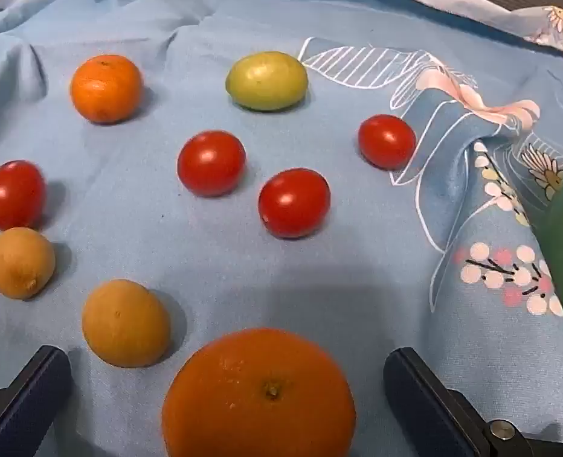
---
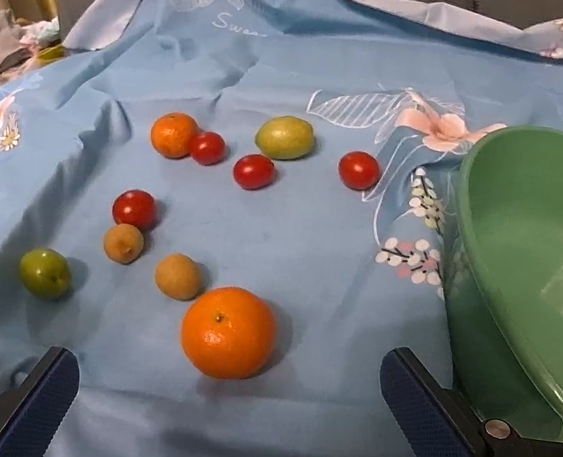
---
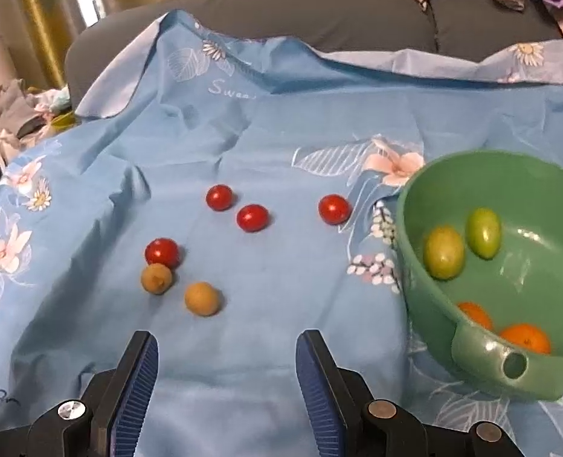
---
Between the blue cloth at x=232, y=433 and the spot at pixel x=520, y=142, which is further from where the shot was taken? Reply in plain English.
When the spot at pixel x=520, y=142 and the blue cloth at x=232, y=433 are compared by camera distance, the farther is the spot at pixel x=520, y=142.
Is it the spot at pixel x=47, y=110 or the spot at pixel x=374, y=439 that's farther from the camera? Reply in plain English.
Given the spot at pixel x=47, y=110 and the spot at pixel x=374, y=439, the farther one from the lens is the spot at pixel x=47, y=110.
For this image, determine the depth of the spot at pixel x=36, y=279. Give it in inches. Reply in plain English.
The camera depth at the spot at pixel x=36, y=279 is 12.9 in.
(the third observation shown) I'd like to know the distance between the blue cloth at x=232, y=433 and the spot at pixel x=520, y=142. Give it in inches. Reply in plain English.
In the real scene, the blue cloth at x=232, y=433 and the spot at pixel x=520, y=142 are separated by 19.1 in, point to point.
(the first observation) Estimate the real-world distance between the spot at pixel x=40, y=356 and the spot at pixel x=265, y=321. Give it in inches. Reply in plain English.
distance from the spot at pixel x=40, y=356 to the spot at pixel x=265, y=321 is roughly 2.8 in
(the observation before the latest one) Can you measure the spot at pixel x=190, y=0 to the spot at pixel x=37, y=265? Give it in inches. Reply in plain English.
Taking depth into account, the spot at pixel x=190, y=0 and the spot at pixel x=37, y=265 are 19.3 in apart.
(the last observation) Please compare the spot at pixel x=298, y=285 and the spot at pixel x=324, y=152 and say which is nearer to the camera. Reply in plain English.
Between the spot at pixel x=298, y=285 and the spot at pixel x=324, y=152, the lens is nearest to the spot at pixel x=298, y=285.
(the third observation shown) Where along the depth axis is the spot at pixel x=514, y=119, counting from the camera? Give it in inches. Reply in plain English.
Measured from the camera, the spot at pixel x=514, y=119 is 17.0 in away.
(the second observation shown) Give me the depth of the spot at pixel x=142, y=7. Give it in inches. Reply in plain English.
The camera depth at the spot at pixel x=142, y=7 is 20.6 in.
